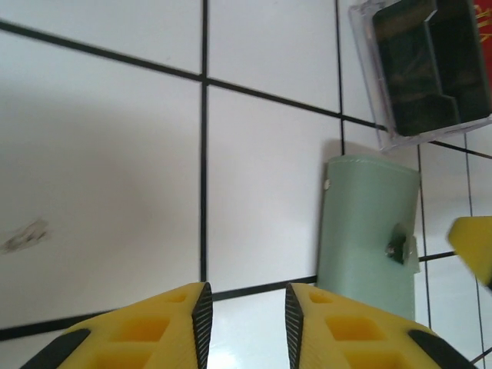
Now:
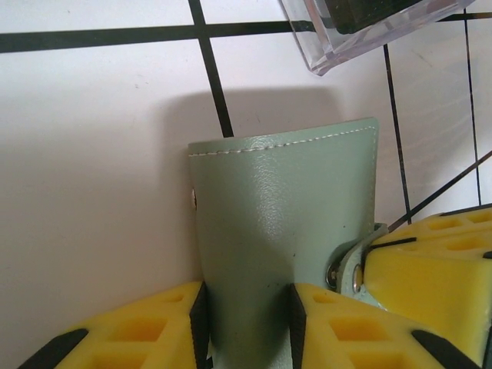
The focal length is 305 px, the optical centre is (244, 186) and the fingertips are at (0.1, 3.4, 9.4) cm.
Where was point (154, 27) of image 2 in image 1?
[326, 109]
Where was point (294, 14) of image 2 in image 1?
[378, 121]
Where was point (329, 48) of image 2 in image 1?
[393, 140]
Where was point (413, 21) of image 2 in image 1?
[436, 135]
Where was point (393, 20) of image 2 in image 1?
[425, 134]
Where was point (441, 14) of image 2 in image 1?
[450, 134]
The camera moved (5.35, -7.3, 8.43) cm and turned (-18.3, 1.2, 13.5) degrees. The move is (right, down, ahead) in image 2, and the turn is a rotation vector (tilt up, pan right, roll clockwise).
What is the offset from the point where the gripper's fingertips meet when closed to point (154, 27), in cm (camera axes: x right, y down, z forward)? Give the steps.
In image 1: (326, 109)
Lens distortion: small
Without the rotation = (326, 109) rotated by (18.3, -1.2, -13.5) degrees = (296, -27)
Disparity in x = 296 − 154 = 142 px
Pixels from centre = 296 − 244 = 52 px
Depth = (focal length × move right − pixels from centre × move ahead) / disparity = (305 × 5.35 − 52 × 8.43) / 142 = (1631.75 − 438.36) / 142 = 1193.39 / 142 = 8.4 cm
Right of the camera = (x − centre x) × depth / focal length = (154 − 244) × 8.4 / 305 = -2.5 cm
Down from the camera = (y − centre y) × depth / focal length = (27 − 186) × 8.4 / 305 = -4.4 cm
From the fingertips = (right, down, depth) − fingertips = (-2.5, -4.4, 8.4) − (0.1, 3.4, 9.4) = (-2.6, -7.8, -1.0) cm
Is that point where the fingertips would close? no
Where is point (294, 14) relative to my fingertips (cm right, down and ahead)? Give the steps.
In image 1: (378, 121)
Lens distortion: small
Without the rotation = (378, 121) rotated by (18.3, -1.2, -13.5) degrees = (356, -26)
Disparity in x = 356 − 294 = 62 px
Pixels from centre = 356 − 244 = 112 px
Depth = (focal length × move right − pixels from centre × move ahead) / disparity = (305 × 5.35 − 112 × 8.43) / 62 = (1631.75 − 944.16) / 62 = 687.59 / 62 = 11.1 cm
Right of the camera = (x − centre x) × depth / focal length = (294 − 244) × 11.1 / 305 = 1.8 cm
Down from the camera = (y − centre y) × depth / focal length = (14 − 186) × 11.1 / 305 = -6.3 cm
From the fingertips = (right, down, depth) − fingertips = (1.8, -6.3, 11.1) − (0.1, 3.4, 9.4) = (1.7, -9.7, 1.7) cm
Is that point where the fingertips would close? no
